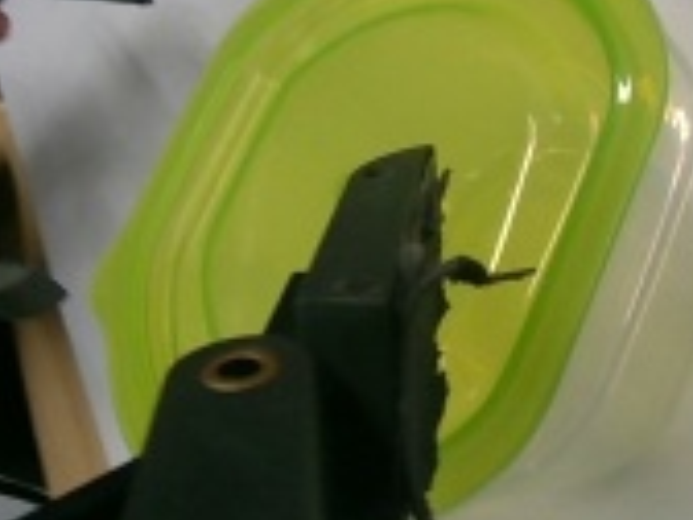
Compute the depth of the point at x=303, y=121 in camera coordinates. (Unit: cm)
Roughly 16.5 cm.
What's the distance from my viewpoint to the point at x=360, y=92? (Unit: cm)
Roughly 15.9 cm.
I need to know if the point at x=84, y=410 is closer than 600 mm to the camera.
Yes.
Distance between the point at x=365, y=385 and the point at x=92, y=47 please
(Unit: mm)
Roughly 321 mm.
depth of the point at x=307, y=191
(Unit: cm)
Roughly 16.4 cm.
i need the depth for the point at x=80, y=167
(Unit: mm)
Roughly 337 mm.
